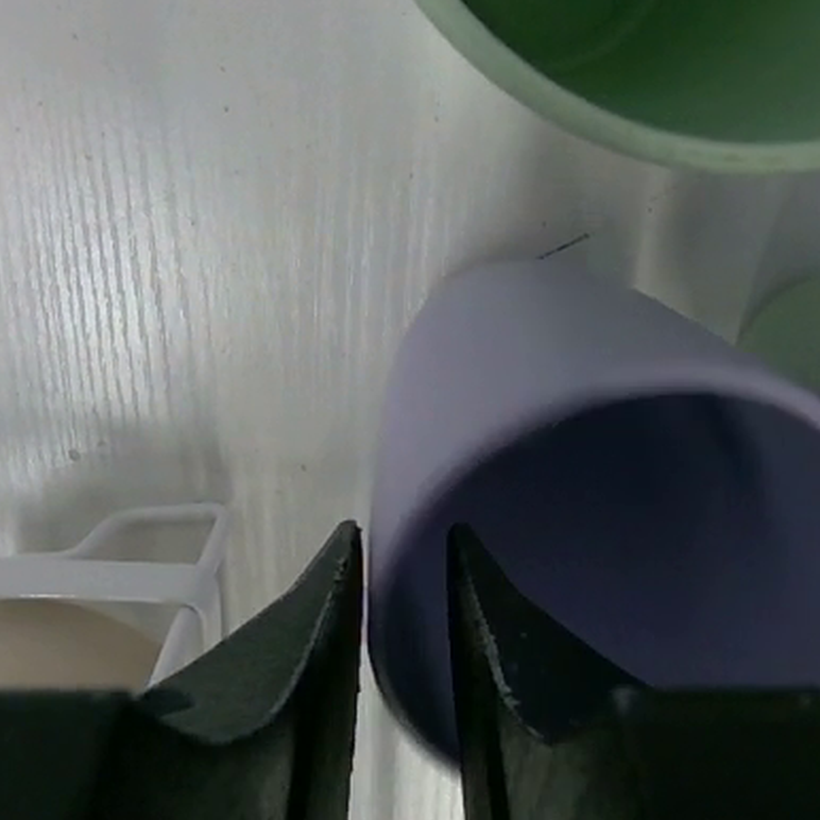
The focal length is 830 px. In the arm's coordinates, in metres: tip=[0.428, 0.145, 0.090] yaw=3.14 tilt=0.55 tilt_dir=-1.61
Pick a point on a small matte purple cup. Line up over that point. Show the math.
Small matte purple cup: pixel (587, 464)
Spot straight below the gripper: (401, 538)
Error right in the image ≈ 0.046 m
Error up in the image ≈ -0.007 m, ignoring height (the point only appears above the landing spot because of the viewpoint)
Image right, in the arm's axes = (cos(yaw), sin(yaw)) = (cos(3.14), sin(3.14)) = (-1.000, 0.002)
Image up, in the arm's axes = (-sin(yaw), cos(yaw)) = (-0.002, -1.000)
Move = error right × image right + error up × image up = 0.046 × (-1.000, 0.002) + (-0.007) × (-0.002, -1.000) = (-0.046, 0.007) m
Target = tip + move = (0.428, 0.145) + (-0.046, 0.007) = (0.382, 0.152) m
Distance to move = √((-0.046)² + 0.007²) = 0.047 m
Lined up before the move (within 0.02 m)? 0.047 ≥ 0.02, so no
